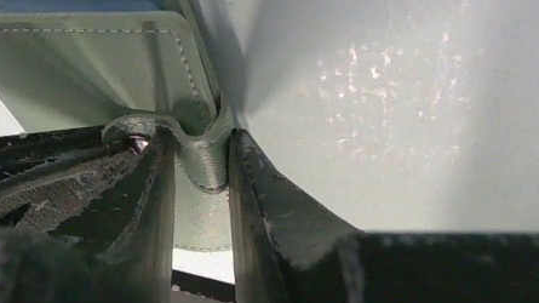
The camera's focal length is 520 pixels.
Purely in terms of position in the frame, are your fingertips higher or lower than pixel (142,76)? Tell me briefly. In the frame, the fingertips appear lower than pixel (142,76).
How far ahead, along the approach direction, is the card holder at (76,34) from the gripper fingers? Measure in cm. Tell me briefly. The card holder: 0.7 centimetres.
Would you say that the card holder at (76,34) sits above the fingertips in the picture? Yes.
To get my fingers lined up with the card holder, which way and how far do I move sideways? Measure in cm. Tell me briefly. Something like 3.0 centimetres left.
